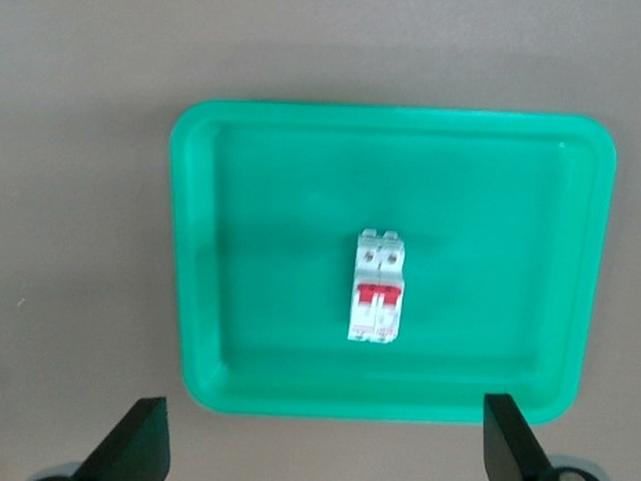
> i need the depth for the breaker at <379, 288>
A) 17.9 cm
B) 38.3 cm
B
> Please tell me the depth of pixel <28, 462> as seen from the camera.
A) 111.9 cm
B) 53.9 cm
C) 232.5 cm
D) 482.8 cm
B
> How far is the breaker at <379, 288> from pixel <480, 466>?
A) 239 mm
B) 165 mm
A
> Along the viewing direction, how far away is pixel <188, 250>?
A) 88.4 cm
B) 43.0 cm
B
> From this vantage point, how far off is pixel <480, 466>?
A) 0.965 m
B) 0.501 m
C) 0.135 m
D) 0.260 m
B
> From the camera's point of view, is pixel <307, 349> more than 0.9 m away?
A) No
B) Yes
A
